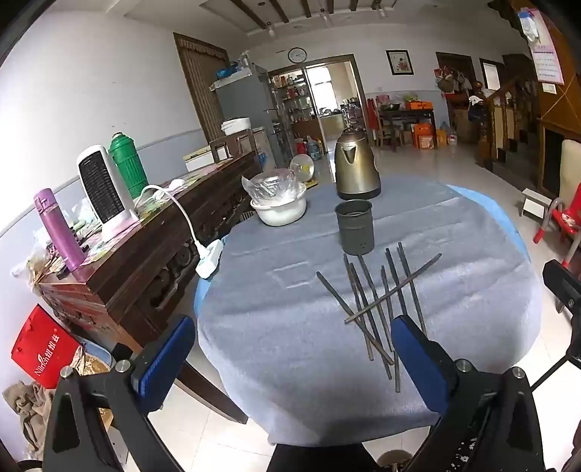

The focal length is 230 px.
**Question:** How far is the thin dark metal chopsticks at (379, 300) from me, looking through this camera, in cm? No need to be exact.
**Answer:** About 36 cm

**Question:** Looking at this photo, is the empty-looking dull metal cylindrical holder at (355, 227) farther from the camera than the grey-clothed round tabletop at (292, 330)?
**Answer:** Yes

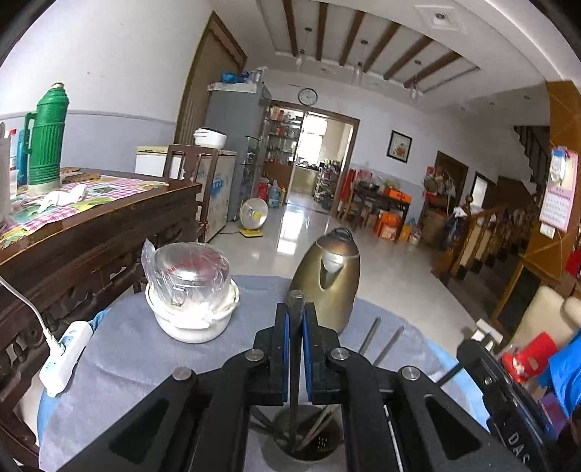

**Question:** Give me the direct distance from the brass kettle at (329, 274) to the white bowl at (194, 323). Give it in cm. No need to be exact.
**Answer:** About 25 cm

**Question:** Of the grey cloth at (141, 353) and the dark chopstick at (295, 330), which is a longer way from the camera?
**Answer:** The grey cloth

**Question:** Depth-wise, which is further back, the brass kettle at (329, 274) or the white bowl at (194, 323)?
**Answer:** The brass kettle

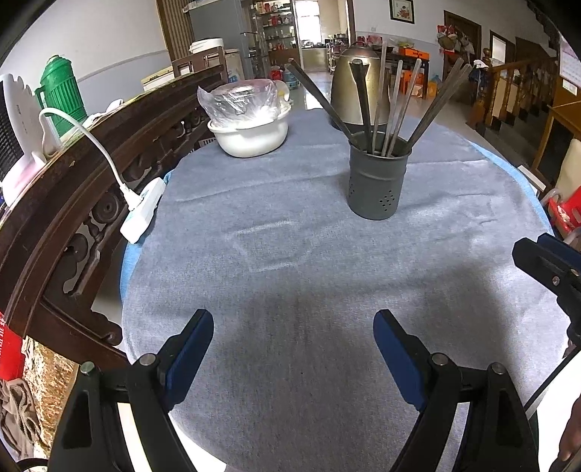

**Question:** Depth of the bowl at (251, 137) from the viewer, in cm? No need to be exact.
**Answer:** About 41 cm

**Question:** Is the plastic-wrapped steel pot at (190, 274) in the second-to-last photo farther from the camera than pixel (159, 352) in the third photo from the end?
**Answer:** Yes

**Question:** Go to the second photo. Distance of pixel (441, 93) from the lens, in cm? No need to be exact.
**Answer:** About 263 cm

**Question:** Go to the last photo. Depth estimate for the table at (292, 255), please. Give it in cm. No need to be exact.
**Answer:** About 27 cm

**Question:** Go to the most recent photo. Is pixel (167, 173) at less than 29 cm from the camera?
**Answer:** No

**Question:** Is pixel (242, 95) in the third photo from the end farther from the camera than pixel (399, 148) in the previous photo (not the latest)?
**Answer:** No

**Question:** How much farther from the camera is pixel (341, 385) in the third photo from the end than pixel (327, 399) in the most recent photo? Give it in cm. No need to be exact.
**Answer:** 9 cm

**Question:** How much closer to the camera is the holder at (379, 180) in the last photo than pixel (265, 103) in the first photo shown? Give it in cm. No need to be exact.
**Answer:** 238 cm

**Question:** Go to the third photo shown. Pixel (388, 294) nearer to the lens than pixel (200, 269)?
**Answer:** Yes

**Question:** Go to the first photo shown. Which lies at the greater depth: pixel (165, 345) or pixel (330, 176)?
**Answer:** Pixel (330, 176)

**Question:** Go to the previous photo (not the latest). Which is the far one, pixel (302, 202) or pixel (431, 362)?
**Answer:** Pixel (302, 202)

